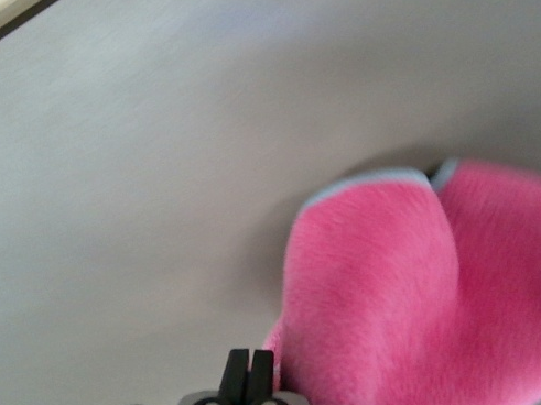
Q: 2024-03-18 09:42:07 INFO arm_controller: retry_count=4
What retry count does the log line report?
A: The log line reports a retry count of 4.
Q: Looking at this photo, is the point at 302,56 or the point at 130,298 farther from where the picture was taken?
A: point at 130,298
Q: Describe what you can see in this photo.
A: A fuzzy bright pink cloth item with pale blue-grey edging fills the lower right of the view. Behind it is a plain grey surface, and the dark tips of a gripper show at the bottom edge. The picture is somewhat blurry.
Q: Depth of the cloth at 454,297 from the viewer? Report lengths in inches.
A: 6.9
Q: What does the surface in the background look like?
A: It is a plain, smooth, light grey surface.
Q: Which object lies further away from the lens, the point at 0,229 or the point at 483,371?
A: point at 0,229
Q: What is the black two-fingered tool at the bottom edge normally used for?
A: It is a gripper, used for grasping and holding objects.
